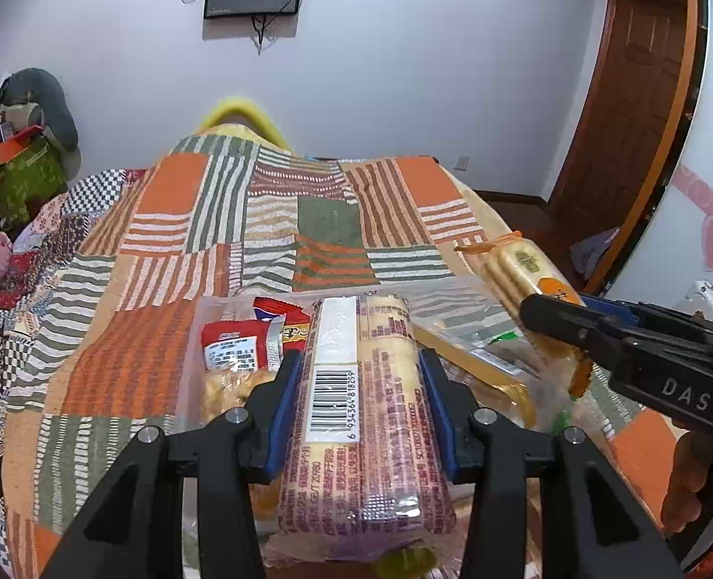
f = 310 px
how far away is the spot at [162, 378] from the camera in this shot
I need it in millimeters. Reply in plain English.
The spot at [162, 378] appears at a camera distance of 225 millimeters.
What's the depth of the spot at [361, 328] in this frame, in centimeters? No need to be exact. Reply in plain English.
The spot at [361, 328] is at a depth of 11 centimeters.
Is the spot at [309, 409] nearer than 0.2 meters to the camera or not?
Yes
